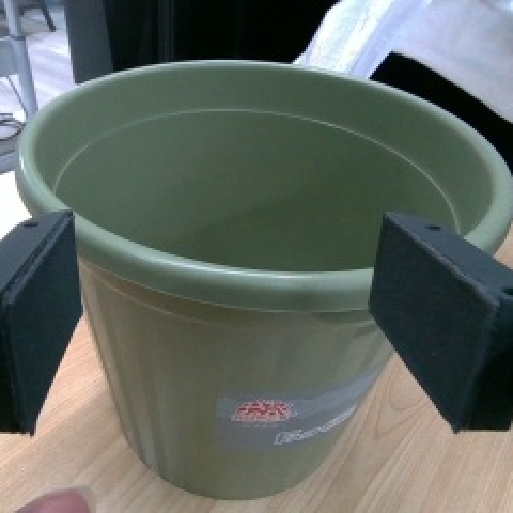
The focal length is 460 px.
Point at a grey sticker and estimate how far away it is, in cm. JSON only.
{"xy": [266, 422], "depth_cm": 20.7}
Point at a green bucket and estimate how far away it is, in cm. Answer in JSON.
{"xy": [229, 165], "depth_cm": 32.5}
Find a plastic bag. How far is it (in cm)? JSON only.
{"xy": [507, 60], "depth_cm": 34.3}
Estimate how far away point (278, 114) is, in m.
0.31
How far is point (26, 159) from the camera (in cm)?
19.3
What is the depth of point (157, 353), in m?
0.19
